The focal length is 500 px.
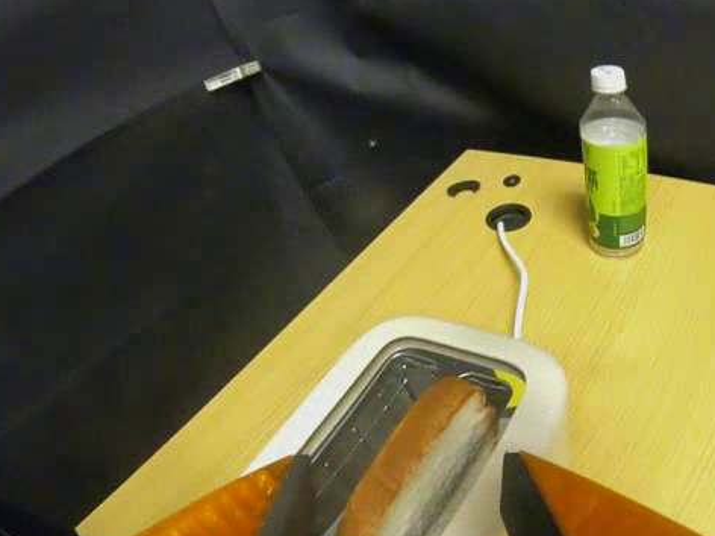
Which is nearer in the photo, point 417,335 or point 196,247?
point 417,335

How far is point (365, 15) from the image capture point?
0.670 metres

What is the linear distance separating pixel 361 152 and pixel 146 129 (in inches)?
15.66

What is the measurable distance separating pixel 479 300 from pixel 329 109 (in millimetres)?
562

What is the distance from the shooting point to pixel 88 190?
69.5 centimetres

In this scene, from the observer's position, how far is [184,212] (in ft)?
2.680

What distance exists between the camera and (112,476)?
0.765 m

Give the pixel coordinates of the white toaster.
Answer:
(471, 370)

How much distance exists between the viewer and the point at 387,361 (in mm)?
243

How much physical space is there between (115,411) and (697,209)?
0.934 meters

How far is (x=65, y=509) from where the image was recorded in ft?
2.280

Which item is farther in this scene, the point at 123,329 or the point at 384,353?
the point at 123,329

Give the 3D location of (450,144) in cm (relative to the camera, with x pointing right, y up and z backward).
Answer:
(14.9, 23.1, -77.6)

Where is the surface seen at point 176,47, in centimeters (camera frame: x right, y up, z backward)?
(-32.2, 43.1, -74.0)

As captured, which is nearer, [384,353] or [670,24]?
[384,353]

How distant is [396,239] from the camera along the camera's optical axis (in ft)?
1.976

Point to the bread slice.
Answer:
(420,477)

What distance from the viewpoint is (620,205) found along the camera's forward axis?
1.353ft
